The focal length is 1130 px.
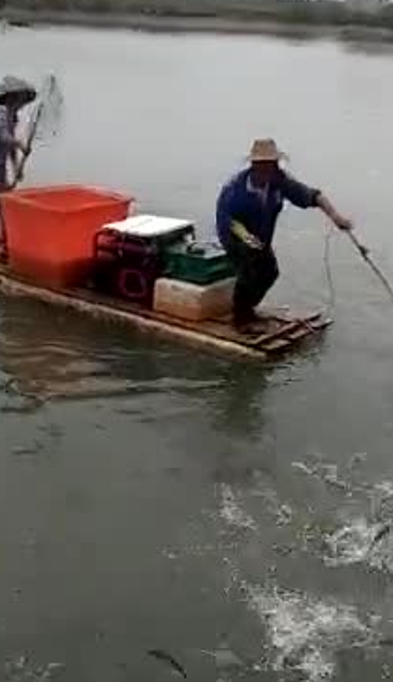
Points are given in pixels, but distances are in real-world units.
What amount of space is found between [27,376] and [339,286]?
3.95 m

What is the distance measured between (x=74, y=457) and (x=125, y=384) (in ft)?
4.20

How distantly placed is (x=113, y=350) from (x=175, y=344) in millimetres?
466

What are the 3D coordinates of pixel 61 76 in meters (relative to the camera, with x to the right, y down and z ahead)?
(-3.67, -7.18, 31.08)

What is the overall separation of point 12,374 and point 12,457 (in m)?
1.43

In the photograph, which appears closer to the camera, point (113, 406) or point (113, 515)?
point (113, 515)

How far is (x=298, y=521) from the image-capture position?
5980 millimetres

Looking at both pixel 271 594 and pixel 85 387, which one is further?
pixel 85 387

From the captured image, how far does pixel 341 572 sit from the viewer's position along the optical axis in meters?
5.48

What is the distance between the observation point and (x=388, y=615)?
16.8ft

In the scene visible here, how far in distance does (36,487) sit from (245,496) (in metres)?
1.15

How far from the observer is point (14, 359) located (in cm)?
818

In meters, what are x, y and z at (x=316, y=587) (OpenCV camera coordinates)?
(0.57, 1.17, 5.33)

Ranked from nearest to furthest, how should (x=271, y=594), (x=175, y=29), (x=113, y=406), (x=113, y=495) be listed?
(x=271, y=594) → (x=113, y=495) → (x=113, y=406) → (x=175, y=29)

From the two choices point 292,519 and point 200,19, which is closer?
point 292,519

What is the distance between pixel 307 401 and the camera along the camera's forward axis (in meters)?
7.68

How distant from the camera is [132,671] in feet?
15.2

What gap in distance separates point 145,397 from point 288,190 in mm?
1924

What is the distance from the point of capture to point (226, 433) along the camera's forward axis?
712 cm

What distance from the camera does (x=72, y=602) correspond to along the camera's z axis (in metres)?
5.11

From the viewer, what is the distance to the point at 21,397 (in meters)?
7.49

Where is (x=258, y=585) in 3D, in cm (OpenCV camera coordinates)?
(29, 116, 532)

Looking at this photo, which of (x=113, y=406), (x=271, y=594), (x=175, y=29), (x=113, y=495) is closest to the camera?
(x=271, y=594)
